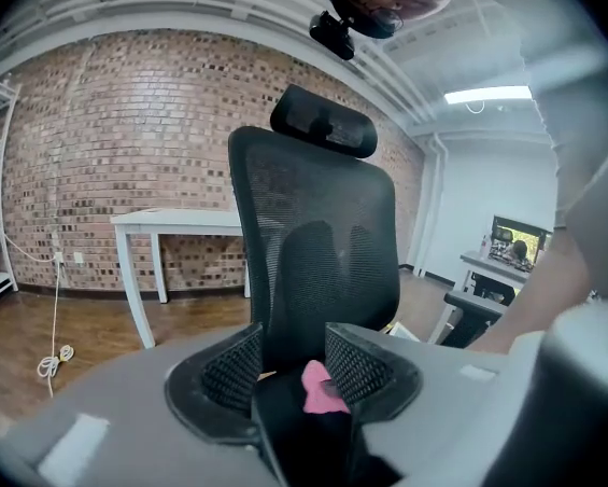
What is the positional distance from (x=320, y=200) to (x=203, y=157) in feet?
3.60

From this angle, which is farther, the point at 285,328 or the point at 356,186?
the point at 356,186

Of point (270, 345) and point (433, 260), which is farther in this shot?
point (433, 260)

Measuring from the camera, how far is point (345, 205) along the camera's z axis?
1.312 feet

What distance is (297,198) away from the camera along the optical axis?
34.1 centimetres

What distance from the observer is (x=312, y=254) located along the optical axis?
0.33 m

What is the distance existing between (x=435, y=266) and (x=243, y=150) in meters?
3.31

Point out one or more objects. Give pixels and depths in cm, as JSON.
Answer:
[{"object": "white table", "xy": [178, 221], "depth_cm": 57.6}]

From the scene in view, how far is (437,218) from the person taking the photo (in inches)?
94.70

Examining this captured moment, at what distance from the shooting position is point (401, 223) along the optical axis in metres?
2.53

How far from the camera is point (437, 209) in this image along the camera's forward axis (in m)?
2.35

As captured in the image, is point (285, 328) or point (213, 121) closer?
point (285, 328)

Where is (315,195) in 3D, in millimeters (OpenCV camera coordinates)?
(28, -110, 365)

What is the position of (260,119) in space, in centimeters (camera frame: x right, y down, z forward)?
(-33.0, -100.5, 109.6)

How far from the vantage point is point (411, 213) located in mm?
2660

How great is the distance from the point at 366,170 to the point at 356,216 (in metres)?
0.17

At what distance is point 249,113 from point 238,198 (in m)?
1.25

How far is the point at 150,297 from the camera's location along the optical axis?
3.106ft
